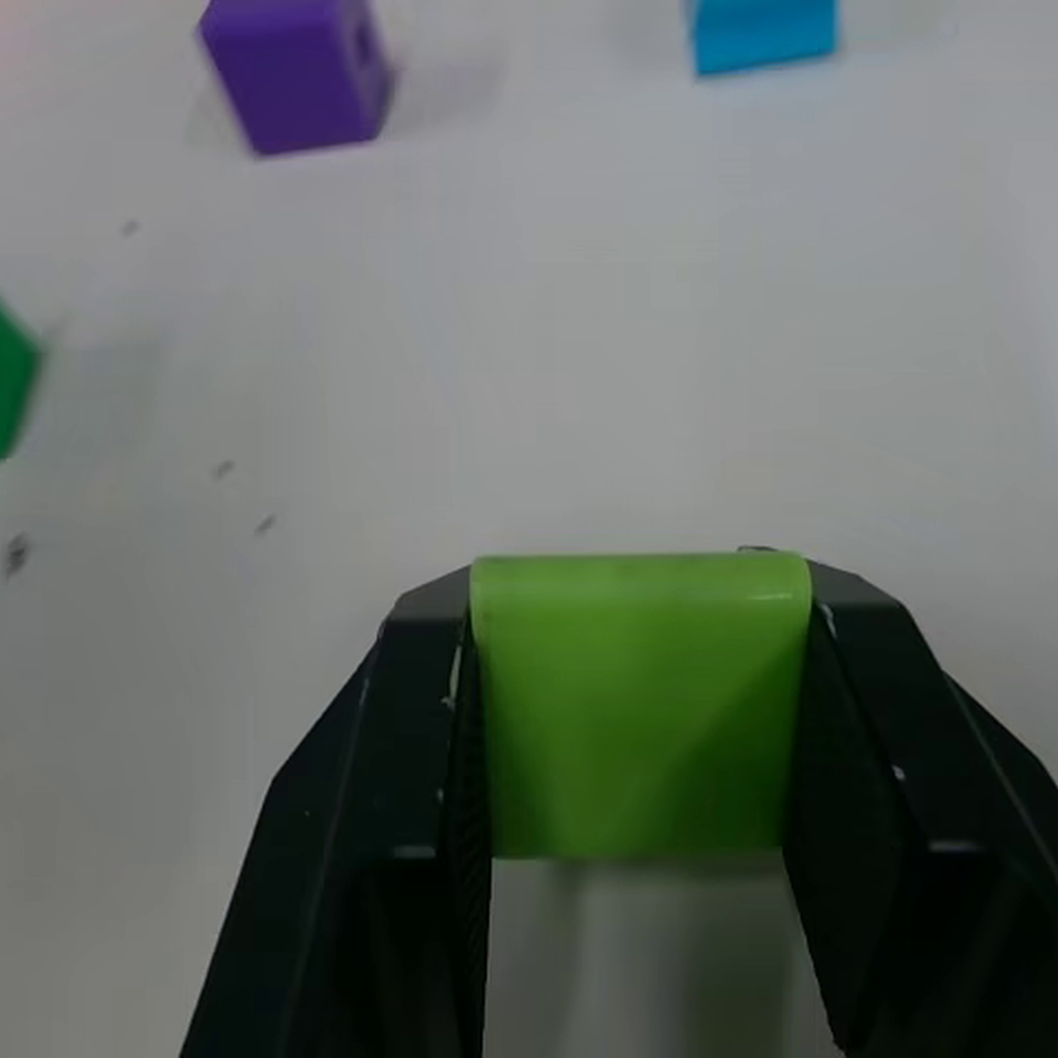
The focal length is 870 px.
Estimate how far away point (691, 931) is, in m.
0.084
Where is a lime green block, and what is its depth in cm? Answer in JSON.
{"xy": [640, 677], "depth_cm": 7.7}
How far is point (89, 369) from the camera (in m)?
0.162
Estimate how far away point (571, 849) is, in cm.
8.4
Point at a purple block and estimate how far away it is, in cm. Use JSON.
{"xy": [303, 67], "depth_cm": 17.5}
